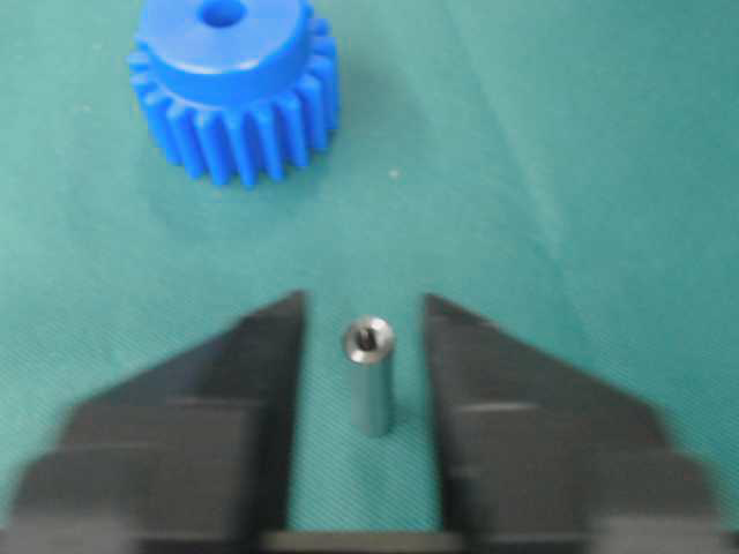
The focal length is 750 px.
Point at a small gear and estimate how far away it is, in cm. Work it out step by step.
Pixel: (234, 77)
Edge pixels: (136, 94), (338, 94)
Apparent size = 338 − 136 = 202 px
Real size ≈ 6.2 cm
Depth = focal length × real size ÷ apparent size = 750 × 6.2 ÷ 202 = 23.0 cm
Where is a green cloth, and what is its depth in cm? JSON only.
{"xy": [529, 166], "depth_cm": 24.5}
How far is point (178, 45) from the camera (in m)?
0.216
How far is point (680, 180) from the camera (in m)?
0.241
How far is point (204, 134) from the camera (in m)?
0.223
